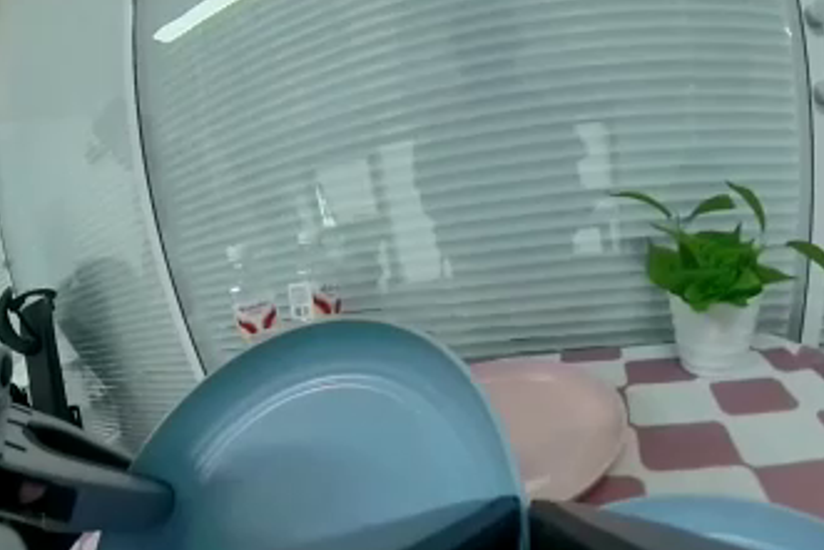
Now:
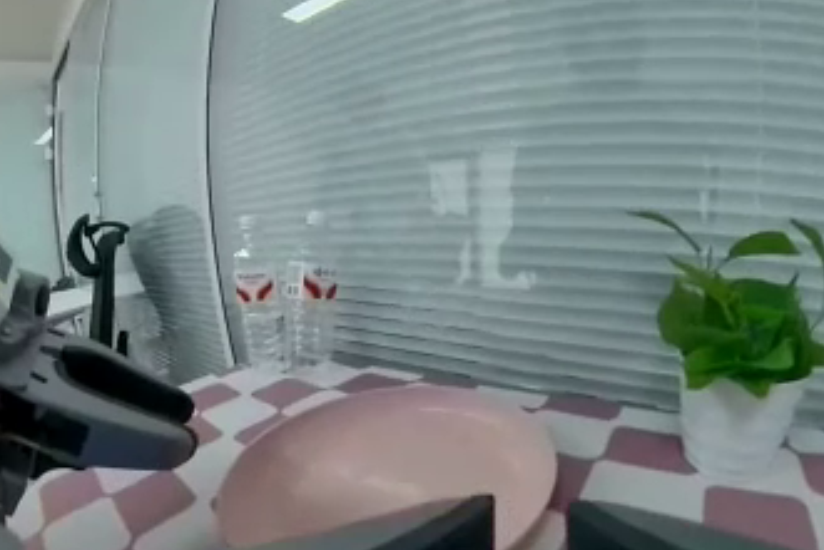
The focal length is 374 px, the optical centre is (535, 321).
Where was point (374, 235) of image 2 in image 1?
[365, 245]
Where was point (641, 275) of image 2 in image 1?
[617, 241]
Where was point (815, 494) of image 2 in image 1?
[782, 372]
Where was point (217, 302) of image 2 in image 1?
[184, 347]
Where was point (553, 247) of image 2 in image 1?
[542, 230]
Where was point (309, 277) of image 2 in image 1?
[317, 295]
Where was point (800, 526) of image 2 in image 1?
[781, 394]
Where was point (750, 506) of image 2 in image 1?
[744, 389]
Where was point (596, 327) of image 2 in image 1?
[587, 289]
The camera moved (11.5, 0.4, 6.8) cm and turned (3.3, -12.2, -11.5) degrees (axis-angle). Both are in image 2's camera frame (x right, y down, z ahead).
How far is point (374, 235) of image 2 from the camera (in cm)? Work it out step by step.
In image 1: (365, 245)
Lens distortion: too large to triangulate
Depth: about 49.8 cm
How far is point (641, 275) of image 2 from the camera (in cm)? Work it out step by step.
In image 1: (617, 241)
Lens distortion: small
Without the rotation = (617, 241) rotated by (-3.3, 12.2, 11.5) degrees = (718, 285)
Parallax in x = 718 - 641 = 77 px
Pixels from centre = 718 - 535 = 183 px
Depth = (focal length * move right - pixels from centre * move ahead) / parallax = (374 * 11.5 - 183 * 6.8) / 77 = (4301 - 1244.4) / 77 = 3056.6 / 77 = 39.7 cm
